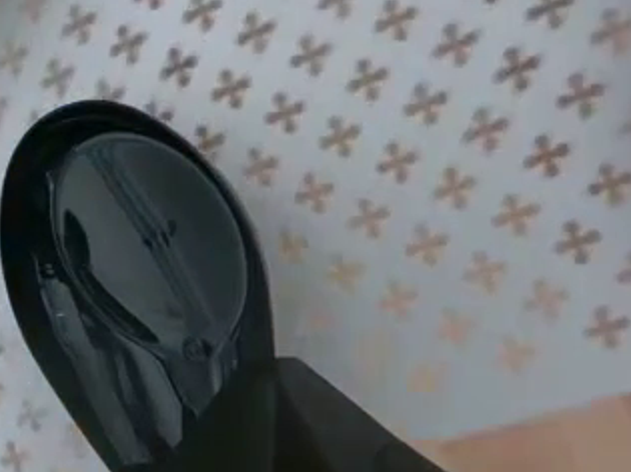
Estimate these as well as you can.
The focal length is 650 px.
the spot at (313, 75) distance from the glossy black teardrop plate seen at (145, 273) (inches): 2
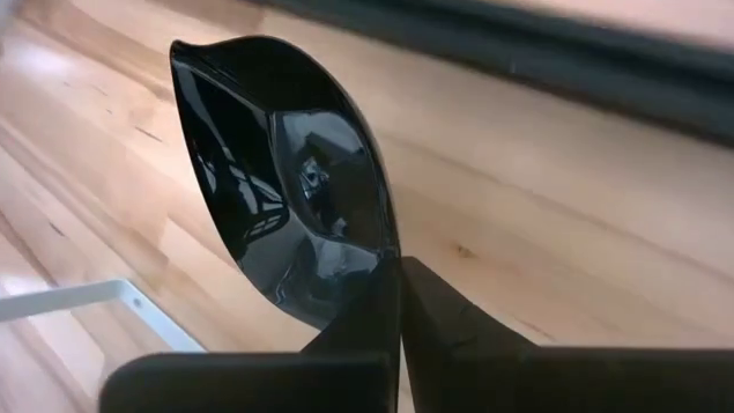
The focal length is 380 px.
the glossy black leaf-shaped mini plate seen at (287, 190) distance from the spot at (556, 270) (inches): 4
